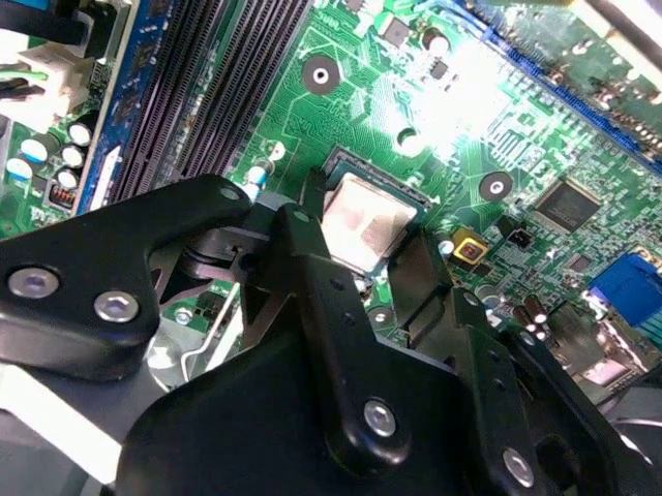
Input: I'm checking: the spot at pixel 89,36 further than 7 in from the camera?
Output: no
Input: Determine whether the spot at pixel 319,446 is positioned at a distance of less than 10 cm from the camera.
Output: yes
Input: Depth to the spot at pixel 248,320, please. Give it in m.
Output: 0.104
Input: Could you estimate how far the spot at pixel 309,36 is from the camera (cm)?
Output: 12.3
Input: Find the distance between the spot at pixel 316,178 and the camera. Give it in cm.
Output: 13.9
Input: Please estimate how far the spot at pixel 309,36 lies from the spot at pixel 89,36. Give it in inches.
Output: 2.3
